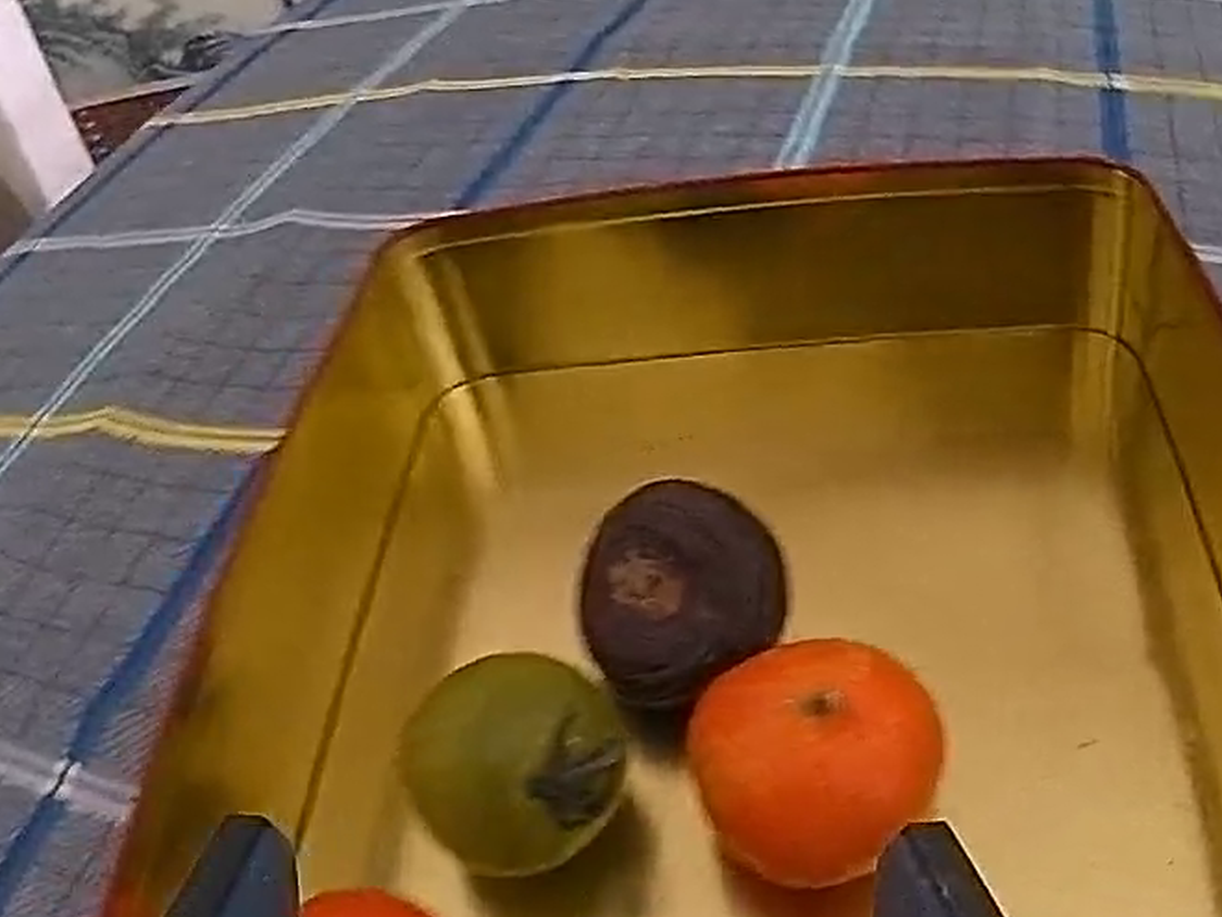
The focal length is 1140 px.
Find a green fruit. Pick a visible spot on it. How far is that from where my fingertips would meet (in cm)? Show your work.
Where the fingertips would meet: pixel (576, 837), depth ≈ 13.1 cm
Green fruit: pixel (517, 743), depth ≈ 17.3 cm
Ahead = object depth - fingertip depth = 17.3 - 13.1 = 4.2 cm
Right of the fingertips ≈ -0.9 cm
Down from the fingertips ≈ -0.4 cm
Total distance = √(ahead² + right² + down²) = √(4.2² + (-0.9)² + (-0.4)²) = 4.3 cm
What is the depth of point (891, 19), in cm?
41.0
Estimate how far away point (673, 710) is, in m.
0.207
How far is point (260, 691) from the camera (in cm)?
19.1
